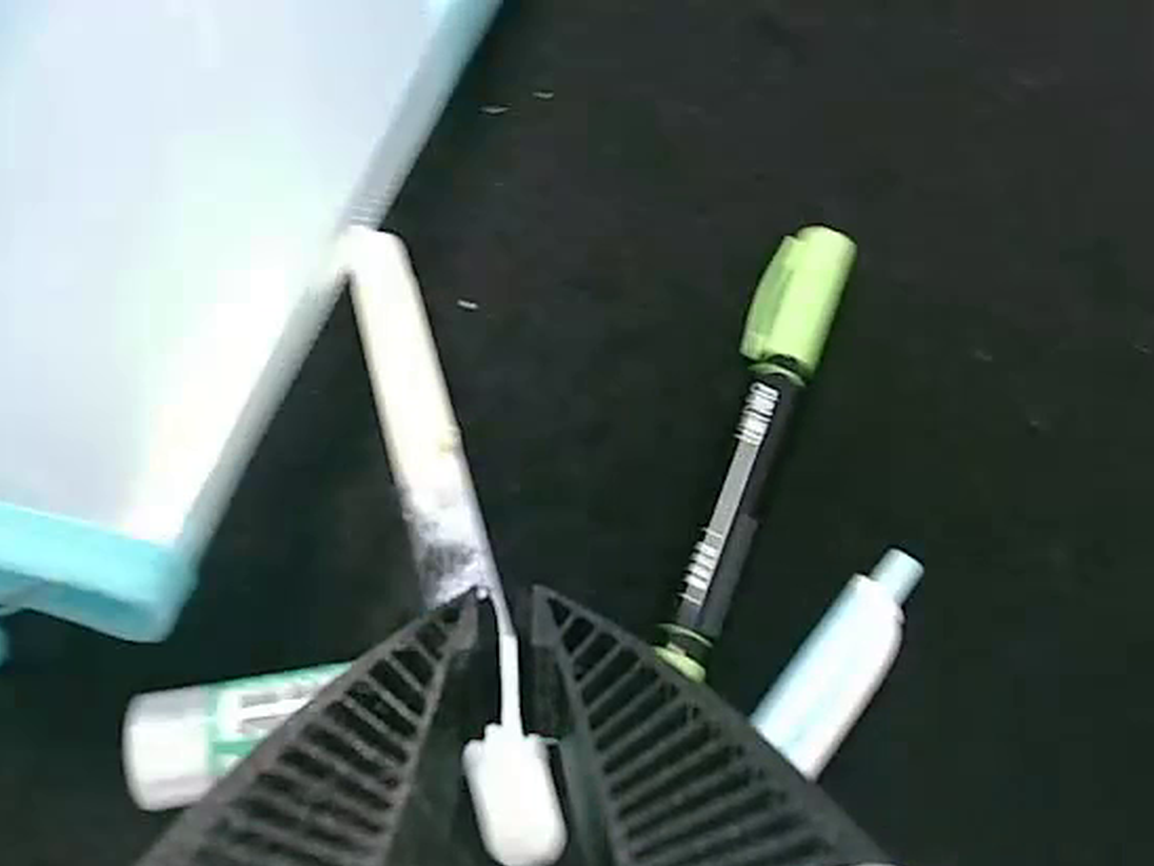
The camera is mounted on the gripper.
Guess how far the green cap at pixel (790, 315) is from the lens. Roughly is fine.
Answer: 21 centimetres.
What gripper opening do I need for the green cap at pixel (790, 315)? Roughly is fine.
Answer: 2 centimetres.
